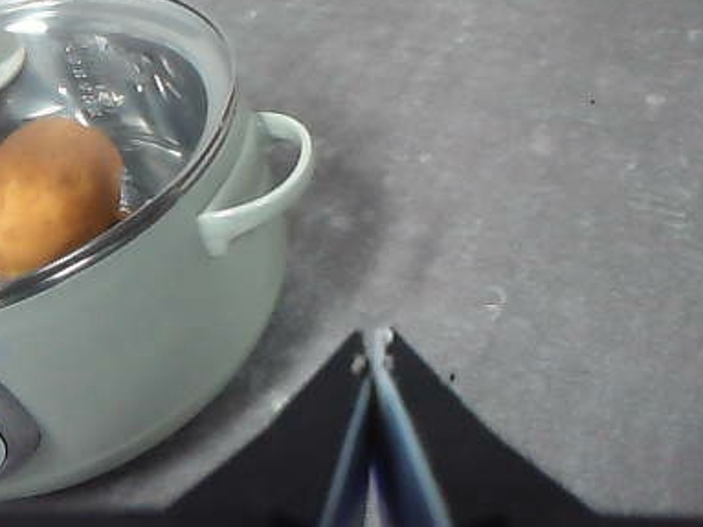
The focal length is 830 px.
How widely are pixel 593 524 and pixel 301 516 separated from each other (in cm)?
2.9

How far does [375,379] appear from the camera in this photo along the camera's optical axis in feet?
0.371

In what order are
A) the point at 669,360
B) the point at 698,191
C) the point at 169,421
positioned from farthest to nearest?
the point at 698,191 > the point at 669,360 > the point at 169,421

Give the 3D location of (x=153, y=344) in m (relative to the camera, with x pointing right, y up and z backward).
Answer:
(-0.081, -0.033, -0.346)

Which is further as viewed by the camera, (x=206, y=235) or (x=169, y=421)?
(x=169, y=421)

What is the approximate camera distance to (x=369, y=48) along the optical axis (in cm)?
62.2

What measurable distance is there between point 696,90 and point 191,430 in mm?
385

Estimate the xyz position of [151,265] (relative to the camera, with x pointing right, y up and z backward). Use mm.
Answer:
(-78, 0, -326)

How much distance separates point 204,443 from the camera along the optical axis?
16.08 inches

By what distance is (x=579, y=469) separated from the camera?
374mm

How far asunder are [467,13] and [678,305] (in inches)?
12.37

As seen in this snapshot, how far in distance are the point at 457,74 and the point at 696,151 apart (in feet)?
0.570

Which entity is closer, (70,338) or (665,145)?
(70,338)

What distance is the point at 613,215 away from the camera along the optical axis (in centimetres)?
47.3

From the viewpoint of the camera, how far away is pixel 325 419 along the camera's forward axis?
99 millimetres

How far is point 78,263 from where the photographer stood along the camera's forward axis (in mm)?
308

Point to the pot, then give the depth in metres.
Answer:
(50,303), 0.307 metres

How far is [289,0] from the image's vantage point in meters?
0.684
